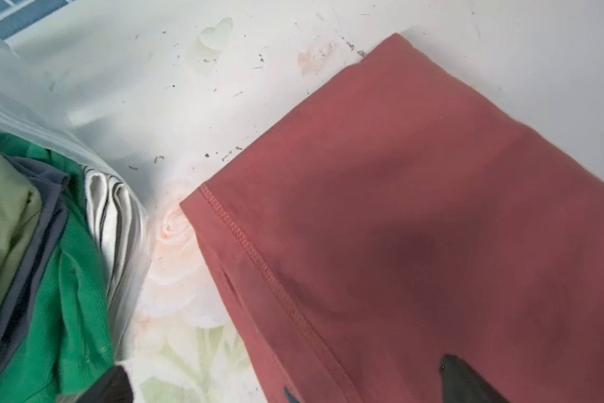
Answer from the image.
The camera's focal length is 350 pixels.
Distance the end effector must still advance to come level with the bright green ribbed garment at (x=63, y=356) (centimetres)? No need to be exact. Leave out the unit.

9

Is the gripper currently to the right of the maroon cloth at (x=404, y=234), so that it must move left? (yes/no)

no

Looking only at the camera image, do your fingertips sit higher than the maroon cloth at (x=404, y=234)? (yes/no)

no

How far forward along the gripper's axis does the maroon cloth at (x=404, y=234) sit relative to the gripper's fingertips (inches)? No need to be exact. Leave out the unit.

3

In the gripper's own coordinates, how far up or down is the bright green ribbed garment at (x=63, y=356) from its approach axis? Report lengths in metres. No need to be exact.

down 0.11

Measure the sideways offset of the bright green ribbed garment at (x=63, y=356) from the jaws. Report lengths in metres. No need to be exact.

left 0.14

